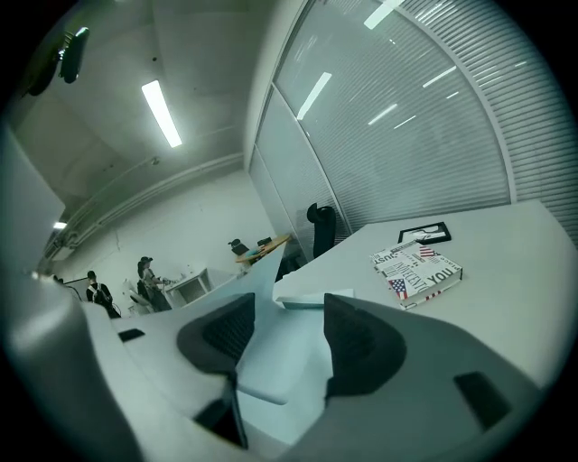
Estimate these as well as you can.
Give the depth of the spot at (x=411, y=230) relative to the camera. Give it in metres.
0.482 metres
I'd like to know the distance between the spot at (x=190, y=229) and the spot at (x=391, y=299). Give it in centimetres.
342.4 centimetres
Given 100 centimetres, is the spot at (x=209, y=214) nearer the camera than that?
no
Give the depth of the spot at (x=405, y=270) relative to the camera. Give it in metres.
0.279 metres
